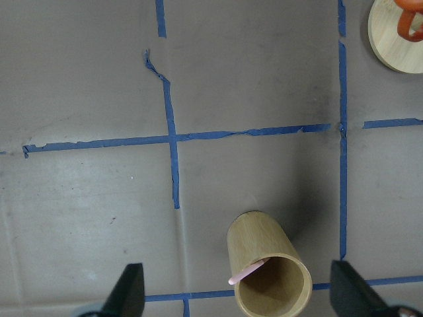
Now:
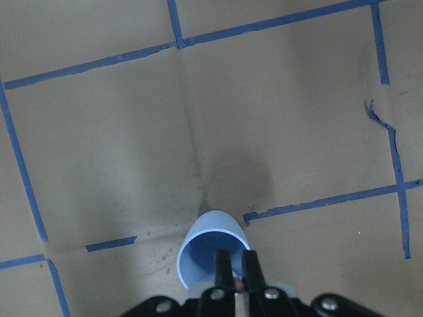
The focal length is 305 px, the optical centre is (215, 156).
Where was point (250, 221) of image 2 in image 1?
[29, 153]
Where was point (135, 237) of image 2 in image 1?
out of view
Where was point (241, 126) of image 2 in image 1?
[23, 57]
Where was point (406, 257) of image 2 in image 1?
[176, 206]
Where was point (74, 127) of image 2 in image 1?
out of view
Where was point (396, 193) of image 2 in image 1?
[168, 143]
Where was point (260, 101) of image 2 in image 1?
[43, 35]
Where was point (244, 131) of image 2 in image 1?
[26, 62]
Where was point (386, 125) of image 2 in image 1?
[161, 76]
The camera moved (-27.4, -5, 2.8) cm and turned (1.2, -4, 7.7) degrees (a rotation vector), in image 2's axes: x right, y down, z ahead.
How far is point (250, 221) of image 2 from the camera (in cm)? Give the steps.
Same point in image 1: (29, 153)
Lens distortion: small
With the camera's turn undone = (29, 153) rotated by (-1.2, 4, -7.7) degrees = (58, 182)
Parallax in x = 58 − 250 = -192 px
Pixels from centre = 58 − 215 = -157 px
Depth = (focal length × move right − pixels from centre × move ahead) / parallax = (305 × (-27.4) − (-157) × 2.8) / (-192) = (-8357 − (-439.6)) / (-192) = -7917.4 / (-192) = 41.2 cm
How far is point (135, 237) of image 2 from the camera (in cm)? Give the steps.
Same point in image 1: out of view, so can't triangulate
Estimated depth ≈ 42.0 cm
